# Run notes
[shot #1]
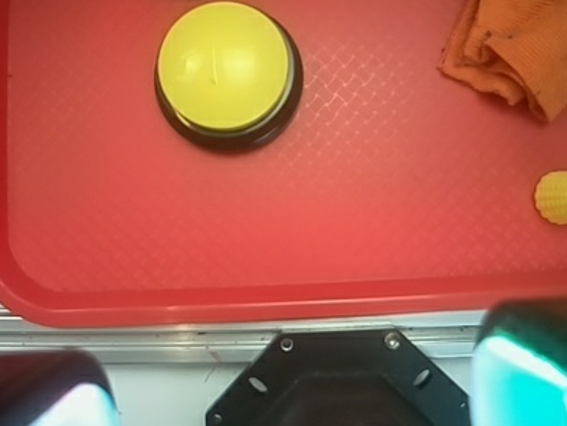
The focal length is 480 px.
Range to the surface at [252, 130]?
0.266 m
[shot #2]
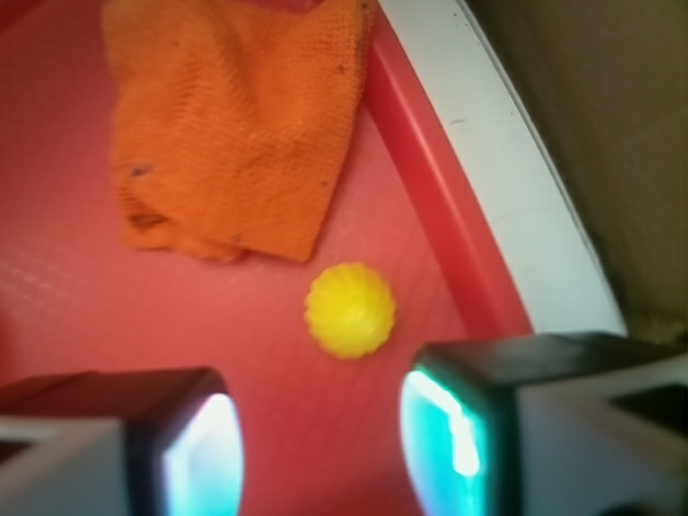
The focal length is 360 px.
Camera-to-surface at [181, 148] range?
0.104 m
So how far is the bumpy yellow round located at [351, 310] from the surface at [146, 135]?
0.087 m
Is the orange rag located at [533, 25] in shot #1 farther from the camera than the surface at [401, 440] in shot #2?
Yes
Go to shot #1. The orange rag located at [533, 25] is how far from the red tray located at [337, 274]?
0.182 m
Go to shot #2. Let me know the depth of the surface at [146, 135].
0.110 m
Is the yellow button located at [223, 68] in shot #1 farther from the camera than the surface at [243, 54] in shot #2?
Yes
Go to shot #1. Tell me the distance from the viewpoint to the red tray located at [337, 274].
0.287 m
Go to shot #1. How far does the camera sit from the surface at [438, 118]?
0.289 m
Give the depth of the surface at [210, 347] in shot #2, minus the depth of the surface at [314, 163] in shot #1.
-0.154 m
